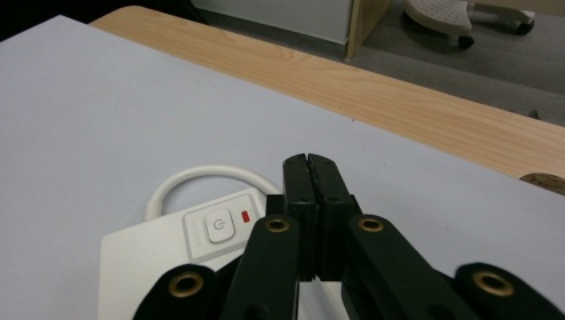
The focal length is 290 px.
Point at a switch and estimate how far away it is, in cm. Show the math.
Pixel: (219, 218)
Endpoints: (206, 229), (232, 222)
Size in the image = sqrt((232 - 206)^2 + (229 - 222)^2) = 27 px
True size: about 1.3 cm
Distance = focal length * true size / size in the image = 290 * 1.3 / 27 = 14.0 cm
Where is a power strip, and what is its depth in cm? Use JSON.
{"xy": [199, 236], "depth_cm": 14.3}
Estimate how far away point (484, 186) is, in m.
0.19
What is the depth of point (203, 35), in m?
0.36
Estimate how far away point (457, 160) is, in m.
0.20
